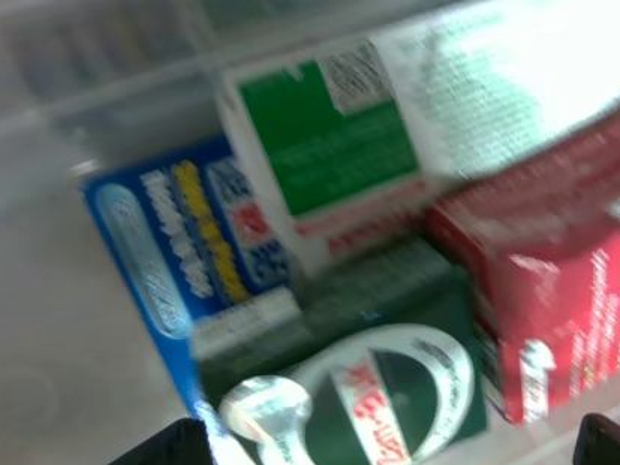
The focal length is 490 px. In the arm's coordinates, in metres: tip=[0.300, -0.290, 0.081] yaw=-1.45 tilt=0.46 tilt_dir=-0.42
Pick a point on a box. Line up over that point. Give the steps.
Box: at (598, 233)
Where the gripper would land: (357, 410)
Offset right in the picture ≈ 0.051 m
Offset up in the picture ≈ 0.041 m
Picture right, in the arm's axes = (cos(yaw), sin(yaw)) = (cos(-1.45), sin(-1.45)) = (0.121, -0.993)
Picture up, in the arm's axes = (-sin(yaw), cos(yaw)) = (0.993, 0.121)
Move = offset right * picture right + offset up * picture up = 0.051 * (0.121, -0.993) + 0.041 * (0.993, 0.121) = (0.047, -0.046) m
Goal = tip + move = (0.300, -0.290) + (0.047, -0.046) = (0.347, -0.336) m
Length of the move = sqrt(0.047^2 + (-0.046)^2) = 0.066 m
Lined up to begin with (within 0.02 m)? 0.066 >= 0.02, so no
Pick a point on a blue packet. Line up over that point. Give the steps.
Blue packet: at (199, 254)
Where the gripper would land: (357, 410)
Offset right in the picture ≈ -0.037 m
Offset up in the picture ≈ 0.035 m
Picture right, in the arm's axes = (cos(yaw), sin(yaw)) = (cos(-1.45), sin(-1.45)) = (0.121, -0.993)
Picture up, in the arm's axes = (-sin(yaw), cos(yaw)) = (0.993, 0.121)
Move = offset right * picture right + offset up * picture up = -0.037 * (0.121, -0.993) + 0.035 * (0.993, 0.121) = (0.030, 0.041) m
Goal = tip + move = (0.300, -0.290) + (0.030, 0.041) = (0.330, -0.249) m
Length of the move = sqrt(0.030^2 + 0.041^2) = 0.051 m
Lined up to begin with (within 0.02 m)? 0.051 >= 0.02, so no
